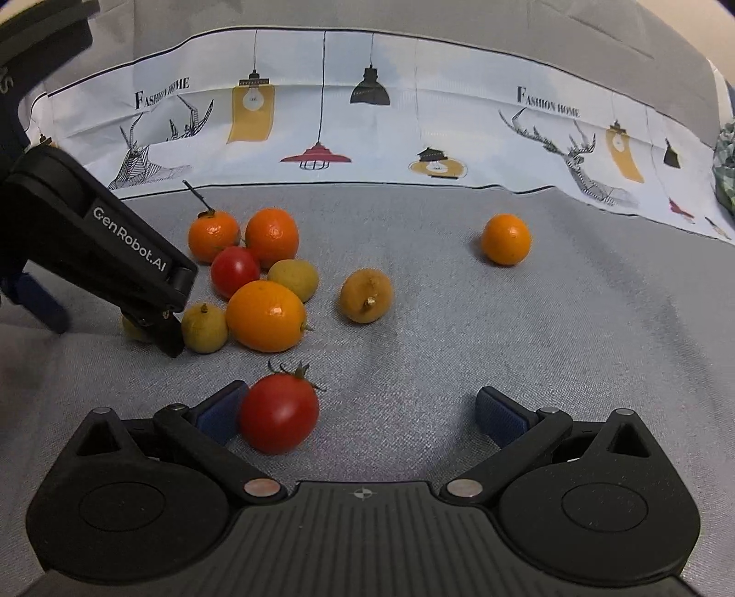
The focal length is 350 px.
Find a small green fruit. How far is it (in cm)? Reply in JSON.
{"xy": [297, 274], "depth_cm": 18.6}
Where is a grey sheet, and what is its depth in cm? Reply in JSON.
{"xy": [616, 309], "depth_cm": 19.9}
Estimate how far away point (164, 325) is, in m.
0.139
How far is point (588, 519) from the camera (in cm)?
4.1
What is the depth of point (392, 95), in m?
0.433
